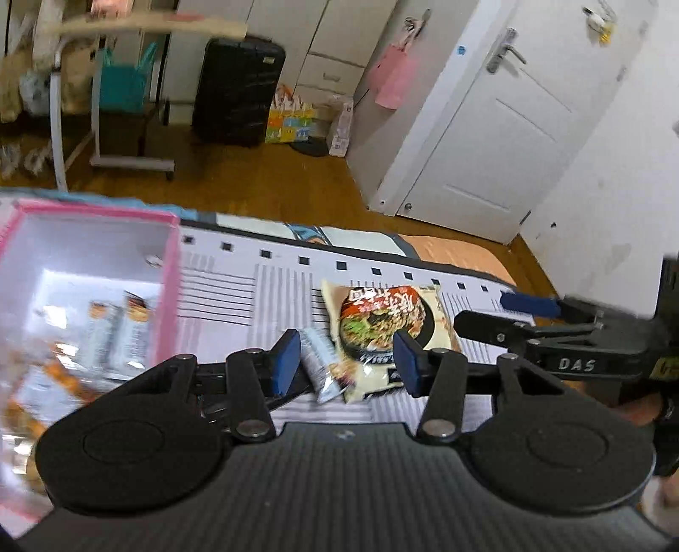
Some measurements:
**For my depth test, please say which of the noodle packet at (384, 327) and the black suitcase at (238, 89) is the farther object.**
black suitcase

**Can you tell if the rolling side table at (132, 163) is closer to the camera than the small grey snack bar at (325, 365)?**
nope

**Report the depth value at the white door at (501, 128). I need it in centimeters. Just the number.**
120.1

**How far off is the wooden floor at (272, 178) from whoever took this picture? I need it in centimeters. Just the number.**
133.7

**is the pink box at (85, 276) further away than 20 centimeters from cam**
yep

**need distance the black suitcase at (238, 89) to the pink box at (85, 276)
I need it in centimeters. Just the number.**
118.7

